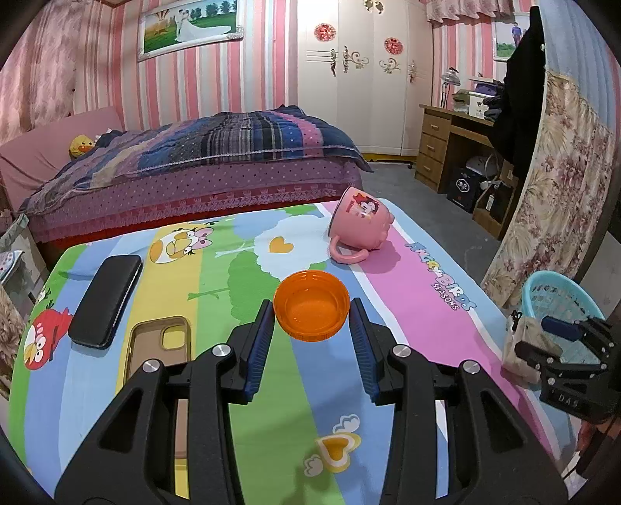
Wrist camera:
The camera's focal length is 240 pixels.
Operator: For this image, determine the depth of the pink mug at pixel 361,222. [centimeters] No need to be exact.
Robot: 29 cm
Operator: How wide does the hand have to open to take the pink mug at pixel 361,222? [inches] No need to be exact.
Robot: 3 in
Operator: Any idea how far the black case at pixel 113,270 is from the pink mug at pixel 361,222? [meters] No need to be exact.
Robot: 0.35 m
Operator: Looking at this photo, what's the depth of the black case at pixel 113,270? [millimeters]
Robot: 254 mm
